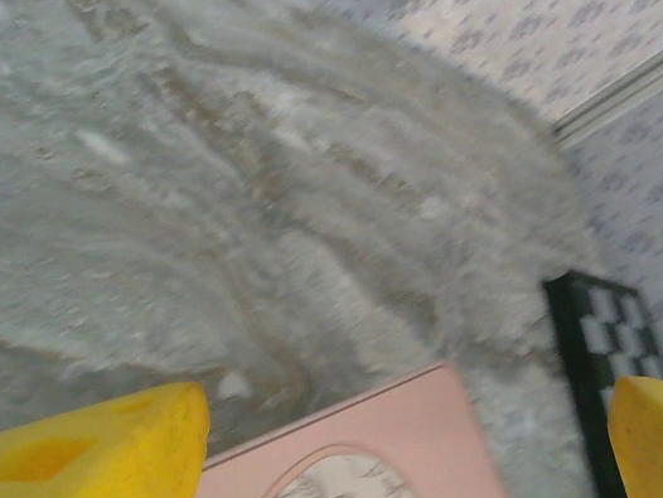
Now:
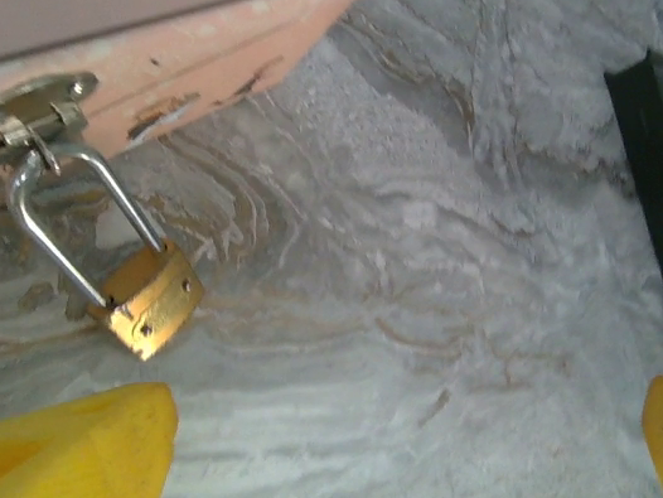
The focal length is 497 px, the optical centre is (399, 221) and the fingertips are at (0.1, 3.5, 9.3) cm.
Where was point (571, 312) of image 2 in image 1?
[500, 462]
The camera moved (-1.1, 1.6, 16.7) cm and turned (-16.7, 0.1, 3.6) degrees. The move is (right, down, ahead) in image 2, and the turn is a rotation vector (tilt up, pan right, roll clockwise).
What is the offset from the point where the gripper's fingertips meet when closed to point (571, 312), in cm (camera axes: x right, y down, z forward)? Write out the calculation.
Same point in image 1: (500, 462)
Lens distortion: small
With the camera's turn undone = (500, 462) rotated by (16.7, -0.1, -3.6) degrees = (500, 295)
Shift in x = 500 − 571 = -71 px
Pixels from centre = 500 − 399 = 101 px
Depth = (focal length × move right − pixels from centre × move ahead) / shift = (497 × (-1.1) − 101 × 16.7) / (-71) = (-546.7 − 1686.7) / (-71) = -2233.4 / (-71) = 31.5 cm
Right of the camera = (x − centre x) × depth / focal length = (571 − 399) × 31.5 / 497 = 10.9 cm
Down from the camera = (y − centre y) × depth / focal length = (312 − 221) × 31.5 / 497 = 5.8 cm
Offset = (right, down, depth) − fingertips = (10.9, 5.8, 31.5) − (0.1, 3.5, 9.3) = (10.8, 2.3, 22.2) cm
Between the fingers? no
